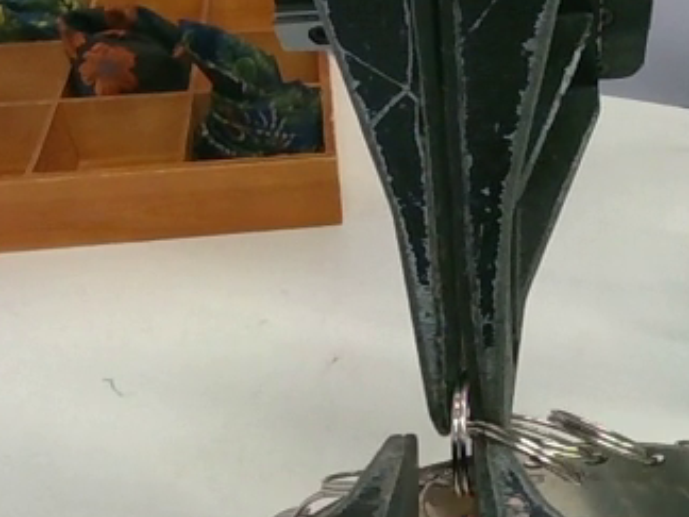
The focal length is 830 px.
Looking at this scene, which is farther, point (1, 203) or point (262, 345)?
point (1, 203)

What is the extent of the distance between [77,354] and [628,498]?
361 mm

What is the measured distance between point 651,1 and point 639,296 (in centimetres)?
32.8

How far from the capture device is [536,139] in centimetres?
14.3

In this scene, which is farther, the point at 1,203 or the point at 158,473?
the point at 1,203

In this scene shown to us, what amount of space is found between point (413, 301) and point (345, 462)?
0.264 metres

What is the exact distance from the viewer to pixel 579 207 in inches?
20.63

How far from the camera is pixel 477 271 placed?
0.132 meters

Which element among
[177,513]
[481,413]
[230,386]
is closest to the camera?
[481,413]

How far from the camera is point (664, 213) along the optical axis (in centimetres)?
51.3

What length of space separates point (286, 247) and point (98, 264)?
0.357 feet

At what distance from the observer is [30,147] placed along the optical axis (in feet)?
1.886

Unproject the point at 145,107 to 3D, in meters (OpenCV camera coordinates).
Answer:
(-0.124, -0.094, 0.562)

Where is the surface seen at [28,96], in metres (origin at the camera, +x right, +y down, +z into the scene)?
(-0.219, -0.111, 0.630)

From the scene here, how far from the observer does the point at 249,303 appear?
47.5 cm

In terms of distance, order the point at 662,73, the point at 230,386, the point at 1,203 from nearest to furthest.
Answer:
the point at 230,386, the point at 1,203, the point at 662,73

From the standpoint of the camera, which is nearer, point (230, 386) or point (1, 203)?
point (230, 386)

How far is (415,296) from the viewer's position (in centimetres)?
13.7

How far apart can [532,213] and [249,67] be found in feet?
1.272

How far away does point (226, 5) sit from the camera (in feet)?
2.265

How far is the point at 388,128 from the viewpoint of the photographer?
0.129 m

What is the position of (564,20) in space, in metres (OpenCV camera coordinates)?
(0.039, -0.042, 0.148)

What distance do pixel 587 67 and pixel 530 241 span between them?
0.036 m
